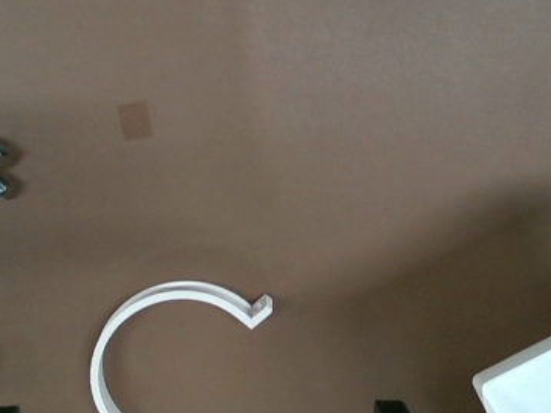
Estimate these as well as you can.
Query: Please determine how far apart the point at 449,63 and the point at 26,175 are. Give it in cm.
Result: Approx. 36.1 cm.
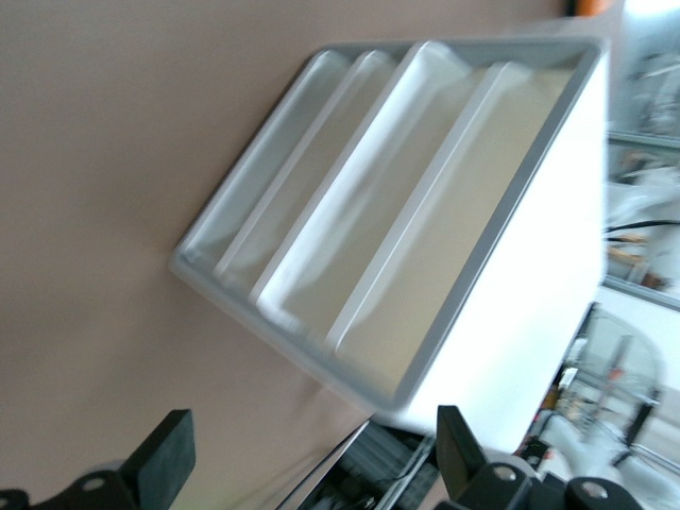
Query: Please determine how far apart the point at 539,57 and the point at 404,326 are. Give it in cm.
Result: Approx. 21.8 cm.
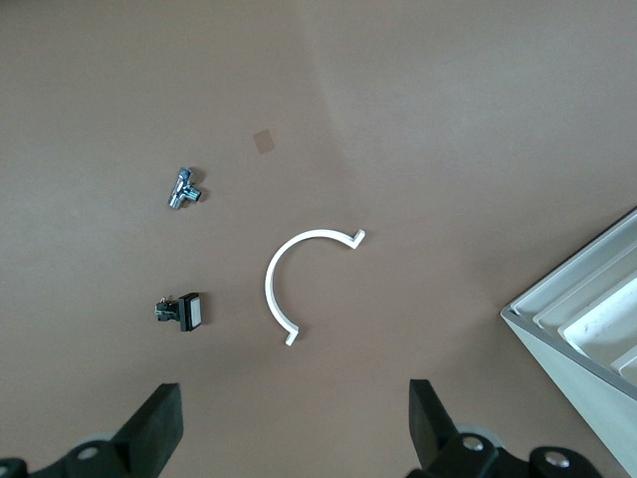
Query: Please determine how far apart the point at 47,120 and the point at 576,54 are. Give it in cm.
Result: Approx. 75.3 cm.
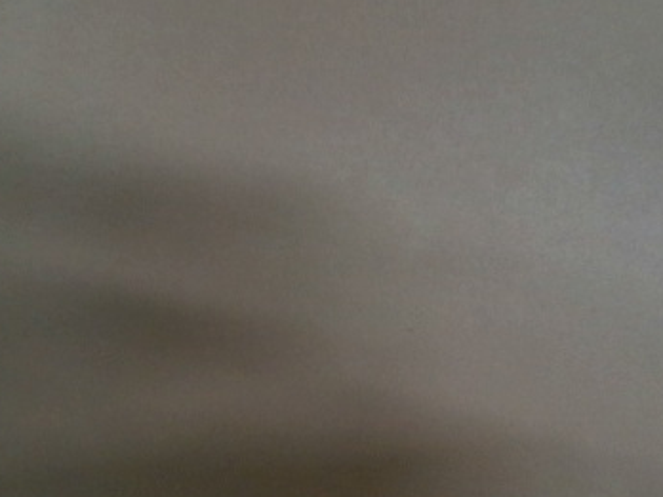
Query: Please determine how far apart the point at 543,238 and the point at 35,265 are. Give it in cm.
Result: Approx. 24.8 cm.
